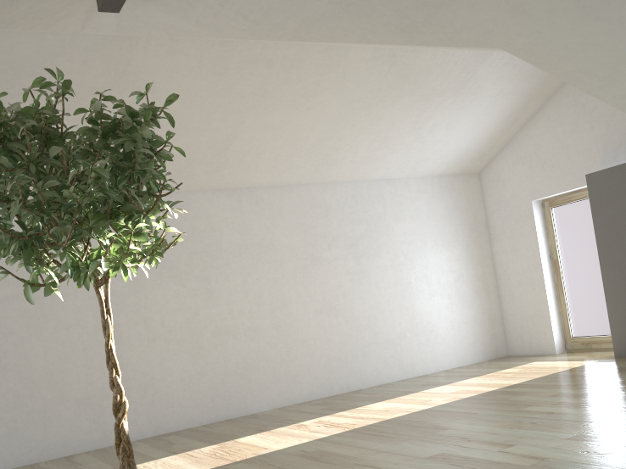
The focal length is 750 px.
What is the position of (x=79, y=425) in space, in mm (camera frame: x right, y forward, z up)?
(-2527, 8177, -2069)

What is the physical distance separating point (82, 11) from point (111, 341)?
13.7 feet

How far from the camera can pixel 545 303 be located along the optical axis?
1023 cm

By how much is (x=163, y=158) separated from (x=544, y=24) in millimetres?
3417

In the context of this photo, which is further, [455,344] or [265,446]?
[455,344]

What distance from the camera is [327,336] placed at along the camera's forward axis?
9.69 meters

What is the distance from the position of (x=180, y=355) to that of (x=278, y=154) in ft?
8.63

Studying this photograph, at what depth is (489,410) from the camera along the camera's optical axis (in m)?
6.52

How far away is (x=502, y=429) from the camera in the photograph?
560 cm

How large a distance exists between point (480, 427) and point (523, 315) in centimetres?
514

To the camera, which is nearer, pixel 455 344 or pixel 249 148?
pixel 249 148

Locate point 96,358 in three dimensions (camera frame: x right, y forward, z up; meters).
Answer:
(-2.38, 8.37, -1.37)

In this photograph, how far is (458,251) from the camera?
35.6 feet

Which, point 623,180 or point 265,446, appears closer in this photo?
point 265,446

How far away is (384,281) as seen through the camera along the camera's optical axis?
10.2 meters

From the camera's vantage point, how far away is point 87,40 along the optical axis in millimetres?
6585

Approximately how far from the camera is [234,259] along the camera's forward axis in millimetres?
9290

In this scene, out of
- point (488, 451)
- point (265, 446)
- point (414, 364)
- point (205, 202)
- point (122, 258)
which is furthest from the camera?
point (414, 364)

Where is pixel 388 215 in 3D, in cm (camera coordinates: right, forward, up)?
(105, 1041, 25)

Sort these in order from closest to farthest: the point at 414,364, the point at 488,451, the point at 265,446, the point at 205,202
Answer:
the point at 488,451, the point at 265,446, the point at 205,202, the point at 414,364

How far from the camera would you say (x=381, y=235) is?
33.8 ft

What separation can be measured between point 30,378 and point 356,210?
4.56m

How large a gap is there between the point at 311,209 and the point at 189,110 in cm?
256
